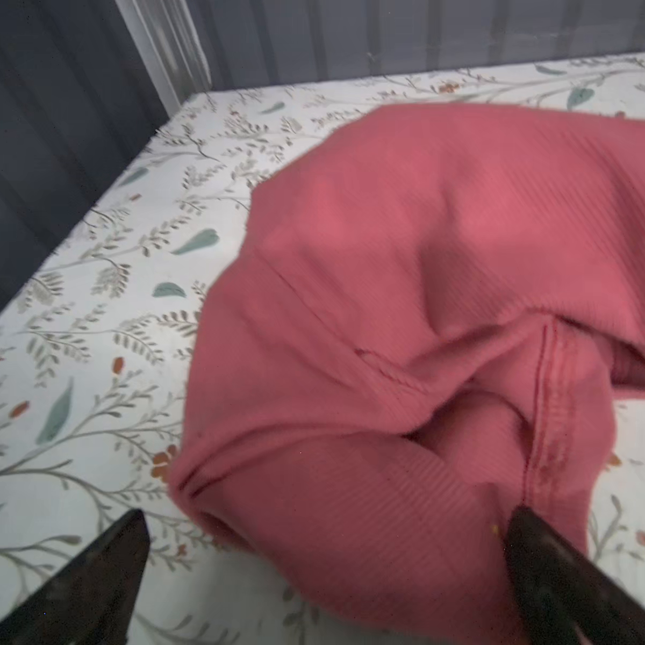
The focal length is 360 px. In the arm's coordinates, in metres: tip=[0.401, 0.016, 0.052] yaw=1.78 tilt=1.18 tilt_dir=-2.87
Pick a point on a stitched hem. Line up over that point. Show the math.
Stitched hem: pixel (543, 401)
Going straight down, the gripper lands at: (323, 531)
Offset right in the image ~ 0.063 m
Offset up in the image ~ 0.027 m
Image right, in the arm's axes = (cos(yaw), sin(yaw)) = (cos(1.78), sin(1.78)) = (-0.208, 0.978)
Image up, in the arm's axes = (-sin(yaw), cos(yaw)) = (-0.978, -0.208)
Move = offset right * image right + offset up * image up = 0.063 * (-0.208, 0.978) + 0.027 * (-0.978, -0.208) = (-0.040, 0.056) m
New position = tip + move = (0.401, 0.016) + (-0.040, 0.056) = (0.361, 0.072) m
Length of the move = sqrt((-0.040)**2 + 0.056**2) = 0.069 m
Lined up already (within 0.02 m)? 0.069 >= 0.02, so no
